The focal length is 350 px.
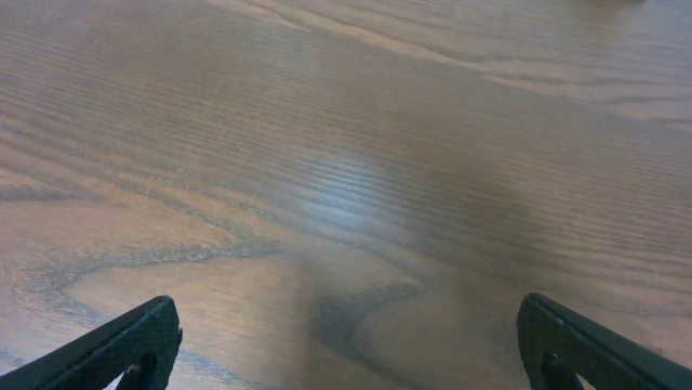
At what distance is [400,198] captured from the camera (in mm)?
214

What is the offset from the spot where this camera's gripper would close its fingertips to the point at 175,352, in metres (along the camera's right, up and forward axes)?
(-0.046, -0.009, 0.000)

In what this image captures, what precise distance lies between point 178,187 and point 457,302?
0.167 meters

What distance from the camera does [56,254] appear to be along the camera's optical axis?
0.174 metres

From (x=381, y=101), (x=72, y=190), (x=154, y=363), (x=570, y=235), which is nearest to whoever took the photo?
(x=154, y=363)

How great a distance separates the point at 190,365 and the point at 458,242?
0.153 metres

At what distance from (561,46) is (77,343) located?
383 millimetres

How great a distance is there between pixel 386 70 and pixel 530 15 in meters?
0.173

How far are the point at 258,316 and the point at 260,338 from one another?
10 mm

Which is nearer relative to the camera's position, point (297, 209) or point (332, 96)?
point (297, 209)

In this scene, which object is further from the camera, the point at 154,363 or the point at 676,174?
the point at 676,174

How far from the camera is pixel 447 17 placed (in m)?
0.310

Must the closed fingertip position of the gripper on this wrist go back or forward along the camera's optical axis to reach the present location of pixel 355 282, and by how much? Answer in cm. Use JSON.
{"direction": "forward", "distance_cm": 9.1}

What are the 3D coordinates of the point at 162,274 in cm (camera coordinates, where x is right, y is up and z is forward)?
(-9.1, -4.1, 17.5)

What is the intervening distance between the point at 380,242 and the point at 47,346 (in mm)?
164

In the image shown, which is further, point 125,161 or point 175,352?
point 125,161

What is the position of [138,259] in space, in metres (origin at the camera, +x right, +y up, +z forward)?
(-0.104, -0.034, 0.178)

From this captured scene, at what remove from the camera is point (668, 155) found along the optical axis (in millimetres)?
261

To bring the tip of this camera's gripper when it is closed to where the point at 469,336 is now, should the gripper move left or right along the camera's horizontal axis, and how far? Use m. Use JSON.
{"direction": "right", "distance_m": 0.065}

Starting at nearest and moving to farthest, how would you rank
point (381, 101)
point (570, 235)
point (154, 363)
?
point (154, 363)
point (570, 235)
point (381, 101)

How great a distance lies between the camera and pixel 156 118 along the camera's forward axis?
8.66 inches

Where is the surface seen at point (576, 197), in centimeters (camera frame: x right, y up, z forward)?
(15.5, -0.3, 23.1)

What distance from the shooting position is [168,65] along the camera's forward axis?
0.796 ft

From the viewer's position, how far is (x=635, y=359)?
61 millimetres

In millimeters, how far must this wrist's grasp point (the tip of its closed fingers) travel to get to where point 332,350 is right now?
84

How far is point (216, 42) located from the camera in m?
0.259

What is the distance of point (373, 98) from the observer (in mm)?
251
